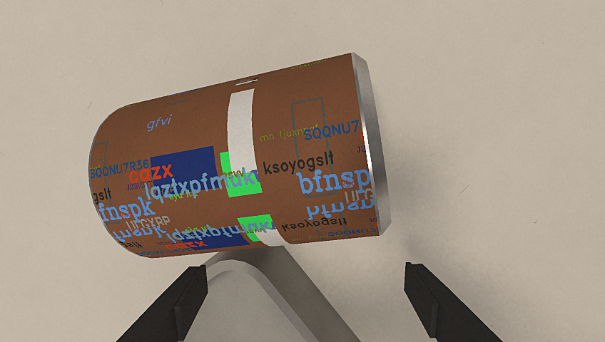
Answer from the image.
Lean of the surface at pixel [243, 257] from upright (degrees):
1 degree
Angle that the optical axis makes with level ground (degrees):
74 degrees
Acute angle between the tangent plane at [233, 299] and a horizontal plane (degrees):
0 degrees
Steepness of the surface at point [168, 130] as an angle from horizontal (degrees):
35 degrees
